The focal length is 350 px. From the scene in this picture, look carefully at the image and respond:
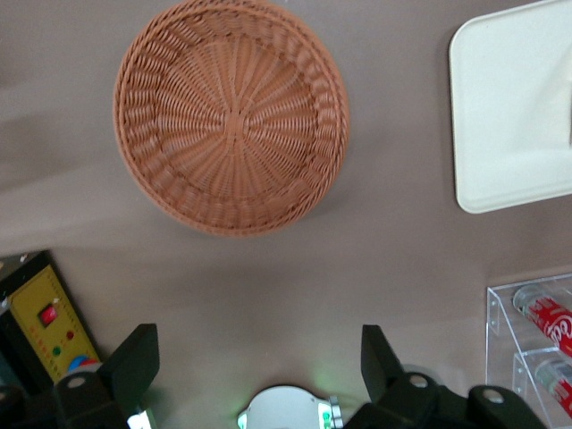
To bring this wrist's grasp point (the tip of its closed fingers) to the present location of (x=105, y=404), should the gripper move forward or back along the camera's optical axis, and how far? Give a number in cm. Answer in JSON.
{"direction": "back", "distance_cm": 7.3}

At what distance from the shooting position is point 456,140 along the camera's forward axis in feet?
1.603

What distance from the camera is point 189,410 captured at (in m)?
0.696

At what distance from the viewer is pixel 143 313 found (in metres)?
0.603

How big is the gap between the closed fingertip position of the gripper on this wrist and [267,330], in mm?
479

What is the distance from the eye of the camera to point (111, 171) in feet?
1.658

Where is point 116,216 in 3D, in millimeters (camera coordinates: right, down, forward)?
(-265, -4, 533)

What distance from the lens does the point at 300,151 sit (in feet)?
1.584

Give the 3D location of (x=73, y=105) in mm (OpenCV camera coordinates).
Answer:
(-293, -156, 470)

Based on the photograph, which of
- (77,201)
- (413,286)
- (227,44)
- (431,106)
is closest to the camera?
(227,44)

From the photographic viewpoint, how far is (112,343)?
62.9 cm

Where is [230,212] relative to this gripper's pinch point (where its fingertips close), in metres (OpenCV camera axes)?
(-0.072, -0.062, 0.338)

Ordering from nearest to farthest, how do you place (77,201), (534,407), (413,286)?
1. (77,201)
2. (413,286)
3. (534,407)

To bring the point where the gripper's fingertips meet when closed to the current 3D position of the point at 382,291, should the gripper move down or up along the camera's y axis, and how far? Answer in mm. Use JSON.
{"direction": "down", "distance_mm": 71}

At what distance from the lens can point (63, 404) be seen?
0.095m

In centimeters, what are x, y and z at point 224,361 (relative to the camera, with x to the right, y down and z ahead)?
(-11.9, 26.6, 64.7)

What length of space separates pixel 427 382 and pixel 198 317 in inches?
21.92

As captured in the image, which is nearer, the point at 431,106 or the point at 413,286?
the point at 431,106

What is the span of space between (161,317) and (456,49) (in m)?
0.611

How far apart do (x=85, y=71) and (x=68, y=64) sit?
0.022 m

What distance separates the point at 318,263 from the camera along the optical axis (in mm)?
567

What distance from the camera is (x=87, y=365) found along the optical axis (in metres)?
0.585

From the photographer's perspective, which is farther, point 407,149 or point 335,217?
point 335,217

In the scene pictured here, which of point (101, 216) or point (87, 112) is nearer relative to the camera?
point (87, 112)

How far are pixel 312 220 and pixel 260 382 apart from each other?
35.2 centimetres

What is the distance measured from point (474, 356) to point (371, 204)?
0.374m

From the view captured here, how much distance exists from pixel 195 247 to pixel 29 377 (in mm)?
289
